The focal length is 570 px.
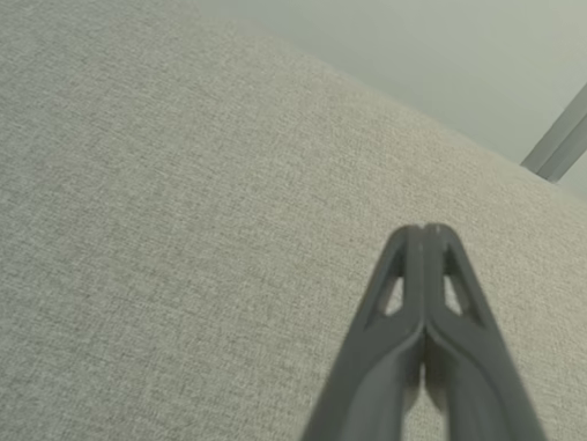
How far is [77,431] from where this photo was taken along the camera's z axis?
0.622 feet

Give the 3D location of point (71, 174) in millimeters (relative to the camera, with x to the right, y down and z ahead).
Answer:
(-92, -20, 259)

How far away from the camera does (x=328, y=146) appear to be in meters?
0.35

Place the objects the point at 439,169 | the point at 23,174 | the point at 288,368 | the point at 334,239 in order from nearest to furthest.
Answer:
1. the point at 288,368
2. the point at 23,174
3. the point at 334,239
4. the point at 439,169

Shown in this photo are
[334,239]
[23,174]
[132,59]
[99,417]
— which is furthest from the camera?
[132,59]

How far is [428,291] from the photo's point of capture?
0.08 m

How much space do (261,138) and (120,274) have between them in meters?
0.13

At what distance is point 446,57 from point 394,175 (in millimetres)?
437

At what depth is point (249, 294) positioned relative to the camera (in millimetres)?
246

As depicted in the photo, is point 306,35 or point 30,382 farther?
point 306,35

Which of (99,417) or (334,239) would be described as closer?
(99,417)

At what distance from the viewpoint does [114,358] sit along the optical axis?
20.8 cm

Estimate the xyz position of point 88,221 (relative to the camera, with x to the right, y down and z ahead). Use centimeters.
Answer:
(-8.0, 0.0, 24.5)

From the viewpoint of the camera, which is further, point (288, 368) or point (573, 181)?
point (573, 181)

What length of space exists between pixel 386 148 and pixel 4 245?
0.24m

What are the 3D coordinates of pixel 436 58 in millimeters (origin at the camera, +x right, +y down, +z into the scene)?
(192, -219, 729)

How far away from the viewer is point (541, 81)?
2.343ft

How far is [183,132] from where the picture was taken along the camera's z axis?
30.6 centimetres

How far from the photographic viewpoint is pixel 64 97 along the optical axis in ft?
0.96

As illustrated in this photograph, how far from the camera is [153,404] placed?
0.20 metres

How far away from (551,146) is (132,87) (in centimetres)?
64.5

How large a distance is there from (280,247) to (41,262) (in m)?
0.10

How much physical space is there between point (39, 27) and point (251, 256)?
0.595ft
